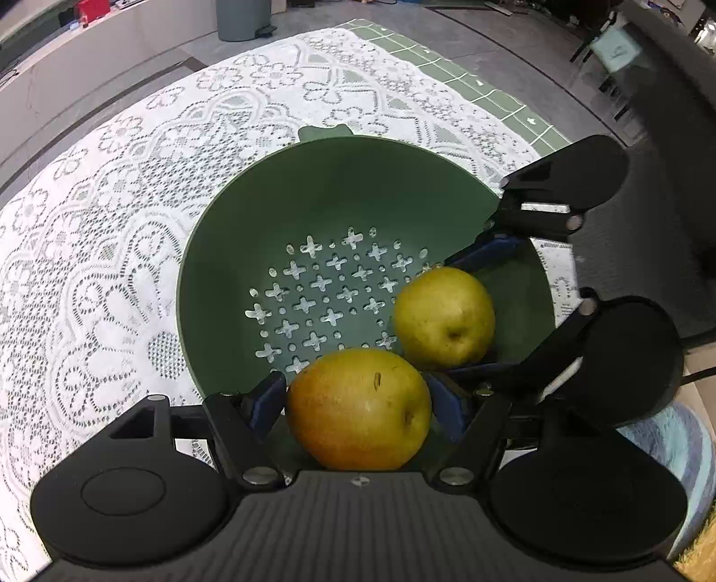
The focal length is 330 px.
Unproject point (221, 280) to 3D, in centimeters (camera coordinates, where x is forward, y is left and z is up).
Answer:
(17.8, 7.8, 1.0)

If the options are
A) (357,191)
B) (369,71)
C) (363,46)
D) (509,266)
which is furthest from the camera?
(363,46)

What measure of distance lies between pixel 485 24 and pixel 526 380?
265.6 cm

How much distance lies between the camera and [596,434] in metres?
0.067

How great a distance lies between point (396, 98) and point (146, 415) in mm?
397

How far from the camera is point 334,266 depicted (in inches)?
9.75

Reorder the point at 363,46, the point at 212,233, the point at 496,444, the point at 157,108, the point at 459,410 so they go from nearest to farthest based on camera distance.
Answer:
1. the point at 496,444
2. the point at 459,410
3. the point at 212,233
4. the point at 157,108
5. the point at 363,46

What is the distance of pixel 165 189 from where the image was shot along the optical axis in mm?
254

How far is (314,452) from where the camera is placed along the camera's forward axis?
0.124 metres

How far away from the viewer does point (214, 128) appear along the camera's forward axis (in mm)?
290

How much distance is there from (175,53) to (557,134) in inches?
60.52

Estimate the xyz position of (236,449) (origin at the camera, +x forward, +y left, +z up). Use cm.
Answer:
(7.0, 2.9, -3.6)

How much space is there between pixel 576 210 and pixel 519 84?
1.717 m

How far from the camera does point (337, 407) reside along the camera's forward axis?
0.119 metres

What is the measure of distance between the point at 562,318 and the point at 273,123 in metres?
0.340

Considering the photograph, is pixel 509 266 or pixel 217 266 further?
pixel 509 266

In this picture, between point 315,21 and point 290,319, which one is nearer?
point 290,319

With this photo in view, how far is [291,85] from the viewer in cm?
33.4

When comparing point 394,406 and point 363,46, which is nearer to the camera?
point 394,406

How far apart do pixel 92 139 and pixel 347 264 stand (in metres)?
0.349

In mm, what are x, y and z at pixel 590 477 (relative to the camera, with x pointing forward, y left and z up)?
(50, -49, -38)

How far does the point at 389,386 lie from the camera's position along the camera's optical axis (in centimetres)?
12.4

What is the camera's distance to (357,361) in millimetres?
132
